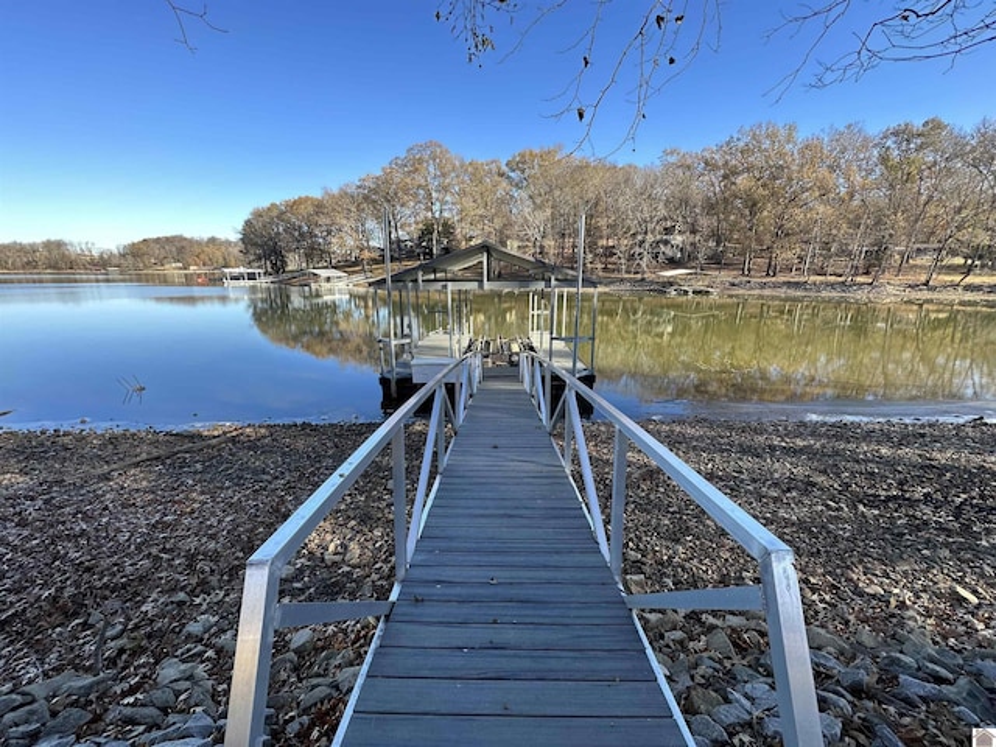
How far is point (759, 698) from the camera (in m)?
2.135
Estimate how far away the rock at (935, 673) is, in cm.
230.5
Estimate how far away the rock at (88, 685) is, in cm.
248.2
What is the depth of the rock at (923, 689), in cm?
215.4
